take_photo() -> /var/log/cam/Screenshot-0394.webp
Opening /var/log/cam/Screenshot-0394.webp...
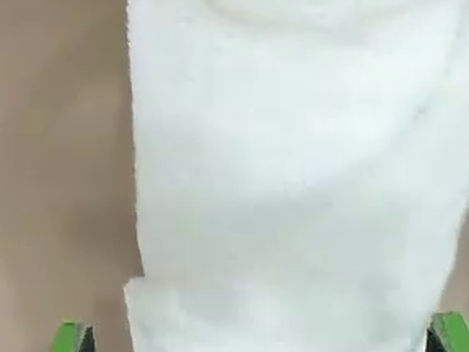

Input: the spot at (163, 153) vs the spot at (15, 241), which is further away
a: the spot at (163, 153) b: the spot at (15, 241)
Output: b
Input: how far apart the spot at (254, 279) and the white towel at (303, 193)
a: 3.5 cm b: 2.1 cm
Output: b
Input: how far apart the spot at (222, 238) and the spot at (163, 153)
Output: 2.0 cm
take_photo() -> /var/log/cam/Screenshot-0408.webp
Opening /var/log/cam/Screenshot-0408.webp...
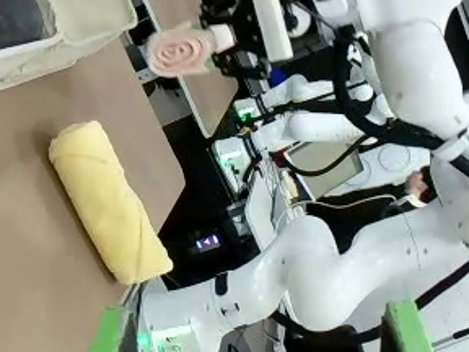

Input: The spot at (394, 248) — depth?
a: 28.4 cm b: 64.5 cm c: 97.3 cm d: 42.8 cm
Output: c
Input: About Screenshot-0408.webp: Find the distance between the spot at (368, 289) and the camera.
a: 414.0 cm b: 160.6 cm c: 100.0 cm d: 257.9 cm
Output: c
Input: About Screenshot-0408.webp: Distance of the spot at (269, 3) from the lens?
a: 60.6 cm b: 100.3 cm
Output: a
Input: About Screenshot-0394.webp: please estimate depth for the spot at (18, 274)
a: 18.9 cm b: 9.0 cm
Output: a
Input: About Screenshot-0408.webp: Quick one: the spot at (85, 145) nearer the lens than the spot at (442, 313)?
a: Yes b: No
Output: a
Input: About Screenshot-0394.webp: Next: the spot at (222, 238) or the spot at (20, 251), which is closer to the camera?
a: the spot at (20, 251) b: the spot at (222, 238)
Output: b
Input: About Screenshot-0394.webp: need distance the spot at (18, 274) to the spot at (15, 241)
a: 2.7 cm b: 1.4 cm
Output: b
